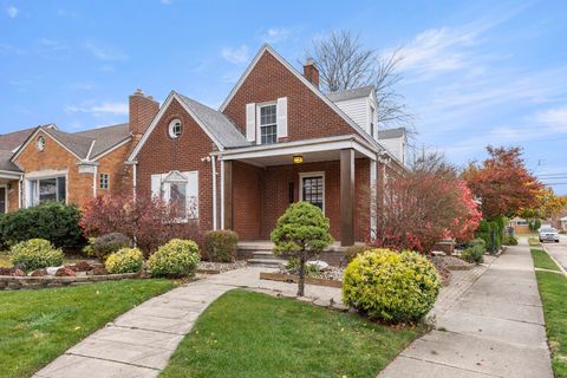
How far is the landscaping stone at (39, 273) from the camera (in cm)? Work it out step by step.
Edge pixels: (29, 275), (47, 273)
True size: about 39.2 cm
Apparent size = sqrt((47 - 29)^2 + (275 - 273)^2) = 18 px
Focal length: about 390 px
Distance from the camera = focal length * true size / apparent size = 390 * 39.2 / 18 = 849.3 cm
